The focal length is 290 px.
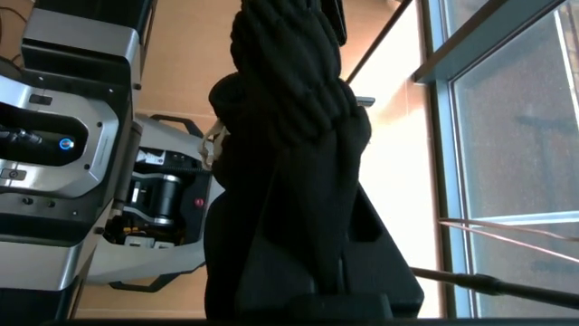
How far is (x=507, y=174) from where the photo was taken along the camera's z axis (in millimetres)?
1159

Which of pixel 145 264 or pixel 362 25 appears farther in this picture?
pixel 362 25

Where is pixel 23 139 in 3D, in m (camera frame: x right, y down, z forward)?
(-0.360, -0.032, 0.390)

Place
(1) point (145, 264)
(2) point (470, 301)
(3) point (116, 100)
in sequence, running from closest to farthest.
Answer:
1. (3) point (116, 100)
2. (1) point (145, 264)
3. (2) point (470, 301)

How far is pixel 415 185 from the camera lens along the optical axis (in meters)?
1.425

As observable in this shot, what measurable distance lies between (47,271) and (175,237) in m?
0.721

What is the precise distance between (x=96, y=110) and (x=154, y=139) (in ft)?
2.150

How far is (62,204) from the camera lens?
388 mm

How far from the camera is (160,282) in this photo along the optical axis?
3.142 feet

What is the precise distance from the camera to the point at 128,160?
51.2cm

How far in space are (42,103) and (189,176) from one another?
656mm

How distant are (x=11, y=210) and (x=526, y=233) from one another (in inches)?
55.81

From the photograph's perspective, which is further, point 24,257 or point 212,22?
point 212,22

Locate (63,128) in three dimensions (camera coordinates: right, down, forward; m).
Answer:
(-0.318, -0.049, 0.407)

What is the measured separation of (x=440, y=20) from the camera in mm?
1614

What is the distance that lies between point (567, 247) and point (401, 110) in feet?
2.850

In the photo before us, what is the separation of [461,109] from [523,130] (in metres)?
0.384

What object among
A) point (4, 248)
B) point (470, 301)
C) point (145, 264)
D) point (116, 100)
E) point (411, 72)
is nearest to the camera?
point (4, 248)

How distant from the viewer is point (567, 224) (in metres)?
0.914

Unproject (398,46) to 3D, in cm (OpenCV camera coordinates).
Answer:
(62.4, -65.1, 161.7)

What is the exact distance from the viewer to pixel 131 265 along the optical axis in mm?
932

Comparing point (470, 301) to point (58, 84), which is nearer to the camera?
point (58, 84)

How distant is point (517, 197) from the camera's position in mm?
1109
